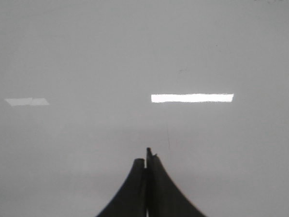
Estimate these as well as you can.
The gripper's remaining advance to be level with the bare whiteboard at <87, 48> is 24.0 centimetres.
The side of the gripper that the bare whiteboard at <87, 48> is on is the left.
